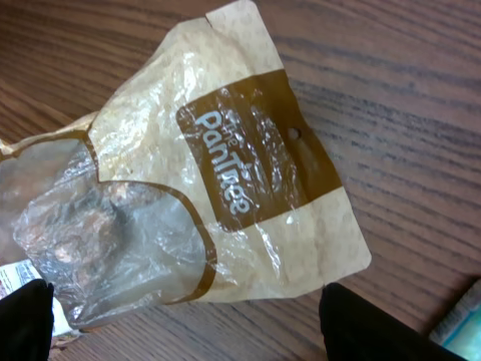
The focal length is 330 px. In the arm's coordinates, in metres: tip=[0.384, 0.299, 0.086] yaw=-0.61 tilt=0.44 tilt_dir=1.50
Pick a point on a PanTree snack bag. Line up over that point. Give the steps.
PanTree snack bag: at (167, 205)
Spot straight below the gripper: (229, 240)
Offset right in the picture ~ -0.032 m
Offset up in the picture ~ 0.016 m
Picture right, in the arm's axes = (cos(yaw), sin(yaw)) = (cos(-0.61), sin(-0.61)) = (0.820, -0.573)
Picture up, in the arm's axes = (-sin(yaw), cos(yaw)) = (0.573, 0.820)
Move = offset right * picture right + offset up * picture up = -0.032 * (0.820, -0.573) + 0.016 * (0.573, 0.820) = (-0.017, 0.031) m
Goal = tip + move = (0.384, 0.299) + (-0.017, 0.031) = (0.367, 0.330) m
Length of the move = sqrt((-0.017)**2 + 0.031**2) = 0.035 m
Already lined up (within 0.02 m)? 0.035 >= 0.02, so no
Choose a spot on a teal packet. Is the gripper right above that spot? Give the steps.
Teal packet: at (476, 331)
Spot straight below the gripper: (229, 240)
Offset right in the picture ~ 0.107 m
Offset up in the picture ~ -0.031 m
Picture right, in the arm's axes = (cos(yaw), sin(yaw)) = (cos(-0.61), sin(-0.61)) = (0.820, -0.573)
Picture up, in the arm's axes = (-sin(yaw), cos(yaw)) = (0.573, 0.820)
Move = offset right * picture right + offset up * picture up = 0.107 * (0.820, -0.573) + (-0.031) * (0.573, 0.820) = (0.070, -0.087) m
Goal = tip + move = (0.384, 0.299) + (0.070, -0.087) = (0.454, 0.212) m
Length of the move = sqrt(0.070**2 + (-0.087)**2) = 0.112 m
Lined up (within 0.02 m)? 0.112 >= 0.02, so no
